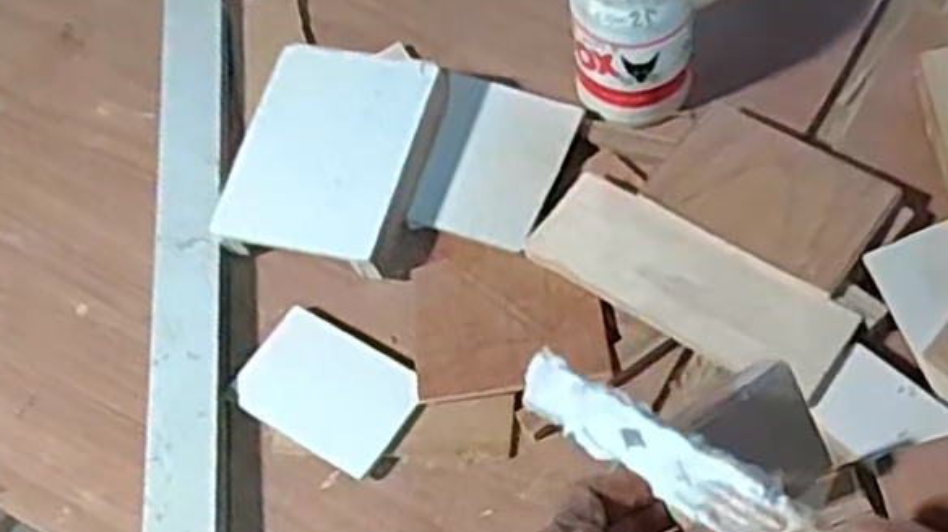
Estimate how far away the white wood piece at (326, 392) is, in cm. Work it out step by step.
Endpoints: (256, 349), (402, 438)
Physical size ≈ 10.5 cm
Apparent size = √((402 - 256)² + (438 - 349)²) = 171 px
Focal length ≈ 1050 px
Depth = focal length × physical size / apparent size = 1050 × 10.5 / 171 = 64.5 cm
